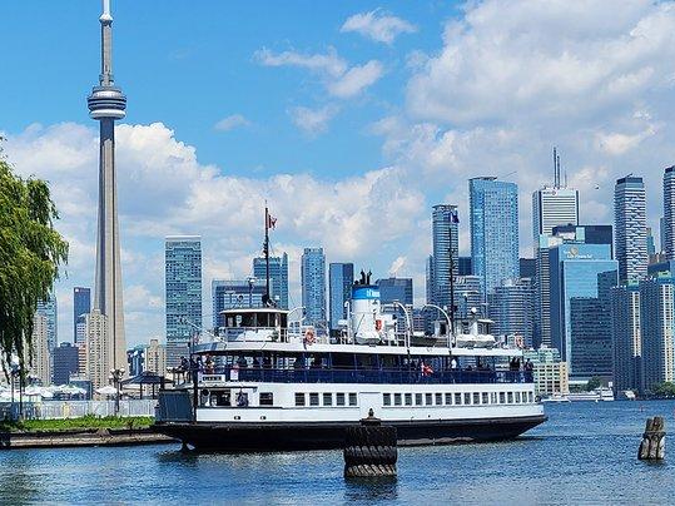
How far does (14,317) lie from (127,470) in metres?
9.18

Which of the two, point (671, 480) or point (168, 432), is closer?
point (671, 480)

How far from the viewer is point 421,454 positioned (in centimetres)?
7851

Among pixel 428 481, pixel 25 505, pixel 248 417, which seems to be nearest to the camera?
pixel 25 505

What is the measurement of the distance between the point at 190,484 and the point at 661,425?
82.9 feet

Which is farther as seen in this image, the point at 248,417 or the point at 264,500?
the point at 248,417

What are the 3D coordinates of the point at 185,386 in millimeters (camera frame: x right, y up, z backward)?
(-7434, -6543, -77149)

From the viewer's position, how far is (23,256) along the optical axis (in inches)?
2797

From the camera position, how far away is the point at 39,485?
59964mm

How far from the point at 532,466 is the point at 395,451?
505 inches

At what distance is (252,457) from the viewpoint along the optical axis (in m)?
72.9

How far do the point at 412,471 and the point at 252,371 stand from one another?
13.1 m

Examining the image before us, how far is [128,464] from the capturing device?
238 ft

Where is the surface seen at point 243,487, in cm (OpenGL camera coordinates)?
(-350, -874, -5858)

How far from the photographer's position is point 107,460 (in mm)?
75782

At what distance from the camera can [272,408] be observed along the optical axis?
76.6 m

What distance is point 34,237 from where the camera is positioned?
73.8m

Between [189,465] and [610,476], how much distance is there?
1838 centimetres

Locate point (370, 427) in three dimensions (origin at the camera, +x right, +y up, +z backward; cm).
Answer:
(124, -666, -6009)

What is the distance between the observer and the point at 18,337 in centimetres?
7217

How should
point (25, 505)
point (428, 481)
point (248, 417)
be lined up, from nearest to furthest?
point (25, 505) → point (428, 481) → point (248, 417)

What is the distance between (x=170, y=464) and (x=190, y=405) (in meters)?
5.69

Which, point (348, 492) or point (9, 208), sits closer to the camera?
point (348, 492)
